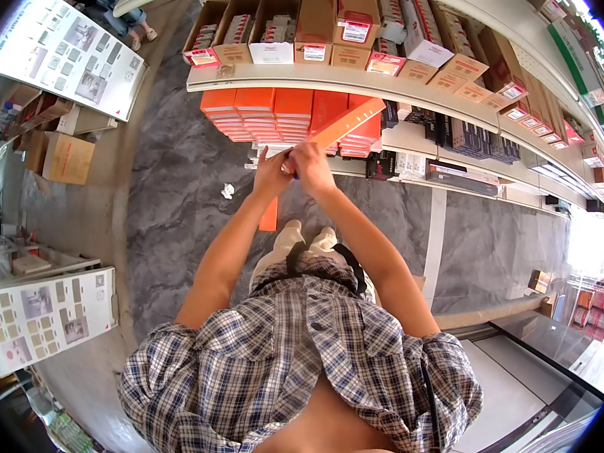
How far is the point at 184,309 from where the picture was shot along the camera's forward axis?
293 millimetres

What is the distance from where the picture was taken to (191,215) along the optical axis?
1.436 meters

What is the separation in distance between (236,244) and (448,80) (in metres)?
0.626

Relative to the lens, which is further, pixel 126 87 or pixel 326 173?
pixel 126 87

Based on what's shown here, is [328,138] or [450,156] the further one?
[450,156]

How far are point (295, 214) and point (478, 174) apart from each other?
51.67 inches

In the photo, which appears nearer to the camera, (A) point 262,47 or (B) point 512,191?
(A) point 262,47

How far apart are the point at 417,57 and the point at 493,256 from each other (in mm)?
1990

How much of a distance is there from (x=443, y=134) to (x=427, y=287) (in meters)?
1.152

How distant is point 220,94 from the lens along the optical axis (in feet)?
1.754

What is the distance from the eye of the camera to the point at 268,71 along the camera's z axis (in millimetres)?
463

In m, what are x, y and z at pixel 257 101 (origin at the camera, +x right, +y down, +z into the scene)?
(-0.119, -0.333, 0.546)

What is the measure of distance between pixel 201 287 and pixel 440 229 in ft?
5.312

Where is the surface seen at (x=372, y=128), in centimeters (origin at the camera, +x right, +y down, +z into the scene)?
(22.1, -30.4, 64.9)

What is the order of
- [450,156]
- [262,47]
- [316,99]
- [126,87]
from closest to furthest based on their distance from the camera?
[262,47] → [316,99] → [450,156] → [126,87]

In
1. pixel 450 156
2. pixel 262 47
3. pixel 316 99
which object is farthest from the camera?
pixel 450 156

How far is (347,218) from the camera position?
1.456ft

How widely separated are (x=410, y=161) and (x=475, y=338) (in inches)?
63.89

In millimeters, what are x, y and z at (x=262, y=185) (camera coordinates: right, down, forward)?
(-86, -89, 496)

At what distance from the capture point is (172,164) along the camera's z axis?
149.1cm

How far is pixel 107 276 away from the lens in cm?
143.5

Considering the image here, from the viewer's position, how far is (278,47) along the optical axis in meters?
0.388

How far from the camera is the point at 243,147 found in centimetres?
142.7
